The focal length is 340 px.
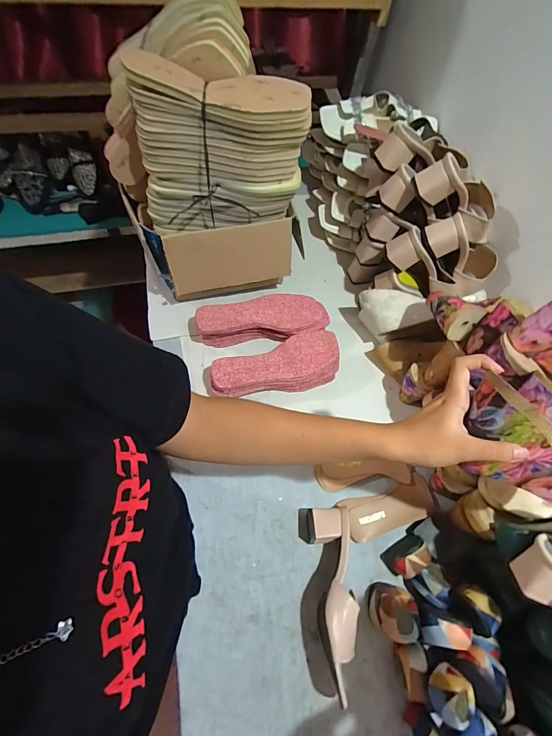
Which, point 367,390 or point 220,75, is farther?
point 367,390

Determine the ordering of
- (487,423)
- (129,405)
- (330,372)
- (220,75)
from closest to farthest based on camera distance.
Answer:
1. (129,405)
2. (487,423)
3. (220,75)
4. (330,372)

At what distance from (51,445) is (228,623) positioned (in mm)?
447

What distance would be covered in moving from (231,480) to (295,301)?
36.0cm

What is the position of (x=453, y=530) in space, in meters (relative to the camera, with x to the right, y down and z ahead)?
(0.287, 0.263, 0.548)

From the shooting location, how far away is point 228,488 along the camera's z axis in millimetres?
571

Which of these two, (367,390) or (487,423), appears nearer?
(487,423)

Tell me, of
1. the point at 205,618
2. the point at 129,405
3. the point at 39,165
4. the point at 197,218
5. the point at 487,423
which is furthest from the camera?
the point at 39,165

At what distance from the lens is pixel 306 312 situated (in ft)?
2.195

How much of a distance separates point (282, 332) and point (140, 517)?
1.540 ft

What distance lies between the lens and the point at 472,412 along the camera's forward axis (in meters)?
0.315

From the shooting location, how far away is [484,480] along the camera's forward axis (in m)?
0.494

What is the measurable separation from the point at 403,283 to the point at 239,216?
334 mm

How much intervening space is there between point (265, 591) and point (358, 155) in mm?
830

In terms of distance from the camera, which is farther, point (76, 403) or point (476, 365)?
point (476, 365)

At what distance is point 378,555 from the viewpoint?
0.564 meters

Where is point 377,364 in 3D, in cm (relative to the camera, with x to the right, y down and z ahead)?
(21.1, -0.7, 70.7)

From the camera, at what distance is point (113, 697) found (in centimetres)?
19.5

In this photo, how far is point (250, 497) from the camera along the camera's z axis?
57.1cm

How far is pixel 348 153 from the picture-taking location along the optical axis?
0.709 m

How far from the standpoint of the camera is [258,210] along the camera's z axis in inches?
22.56

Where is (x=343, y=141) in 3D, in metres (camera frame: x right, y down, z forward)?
(0.150, -0.508, 0.760)

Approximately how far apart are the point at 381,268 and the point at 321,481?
465 millimetres
